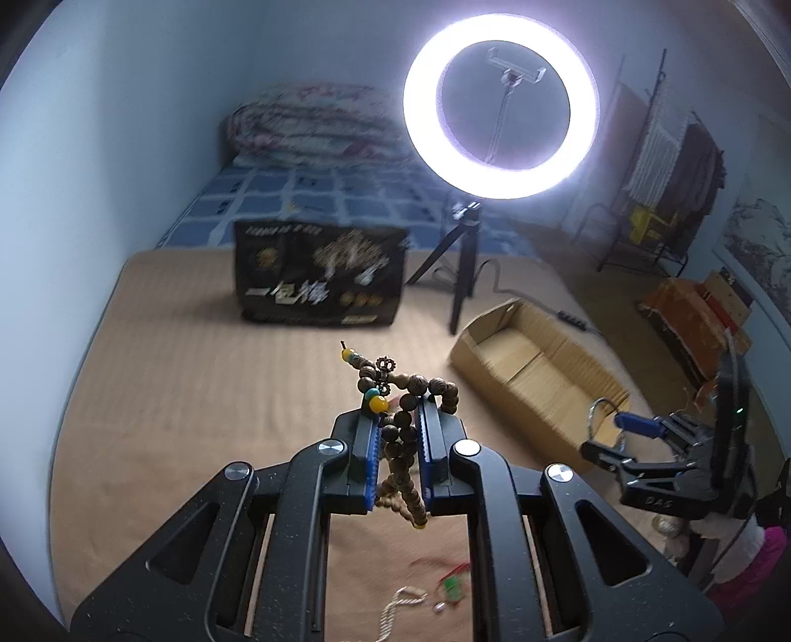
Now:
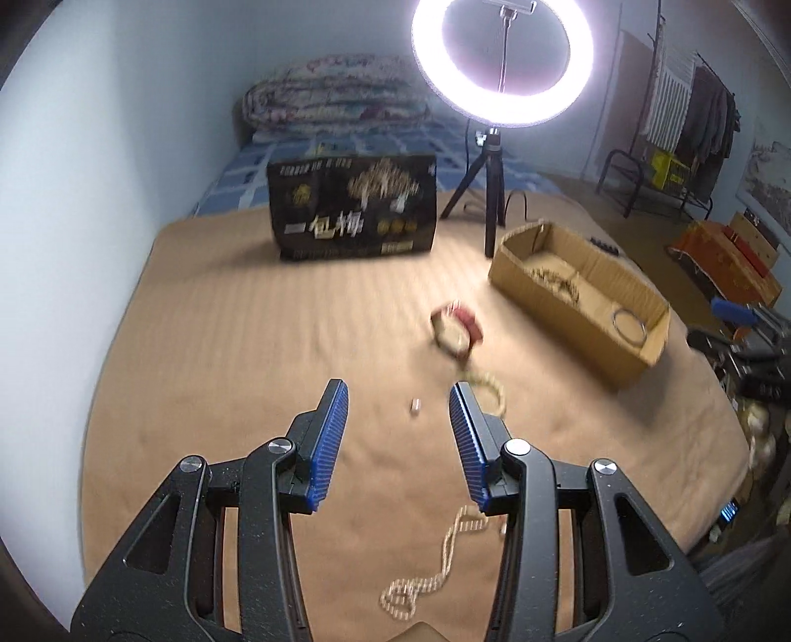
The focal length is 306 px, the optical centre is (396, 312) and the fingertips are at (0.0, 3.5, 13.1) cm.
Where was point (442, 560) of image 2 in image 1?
[381, 628]
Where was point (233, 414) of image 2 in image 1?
[189, 482]
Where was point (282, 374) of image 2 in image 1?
[236, 448]
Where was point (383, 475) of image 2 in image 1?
[331, 553]
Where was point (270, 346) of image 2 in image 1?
[227, 416]
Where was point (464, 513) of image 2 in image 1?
[403, 591]
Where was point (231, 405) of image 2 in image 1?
[188, 472]
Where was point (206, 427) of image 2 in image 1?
[165, 490]
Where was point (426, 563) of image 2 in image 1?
[367, 629]
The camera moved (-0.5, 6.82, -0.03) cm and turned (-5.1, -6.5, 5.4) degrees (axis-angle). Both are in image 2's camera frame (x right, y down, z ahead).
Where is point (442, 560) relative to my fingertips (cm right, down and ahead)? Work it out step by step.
Match in image 1: (381, 628)
Lens distortion: too large to triangulate
Depth by eye ≈ 18.8 cm
Right of the camera ≈ 3.8 cm
Down from the camera ≈ 20.5 cm
Offset = (right, down, depth) - fingertips = (3.8, 20.5, 18.8) - (0.0, 3.5, 13.1) = (3.8, 17.0, 5.7) cm
Would the fingertips close on that exact spot? no
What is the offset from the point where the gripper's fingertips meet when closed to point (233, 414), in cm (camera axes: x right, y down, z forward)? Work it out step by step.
Match in image 1: (189, 482)
Lens distortion: too large to triangulate
Depth by eye ≈ 26.4 cm
Right of the camera ≈ -16.5 cm
Down from the camera ≈ 10.3 cm
Offset = (right, down, depth) - fingertips = (-16.5, 10.3, 26.4) - (0.0, 3.5, 13.1) = (-16.5, 6.8, 13.3) cm
Would the fingertips close on that exact spot? no
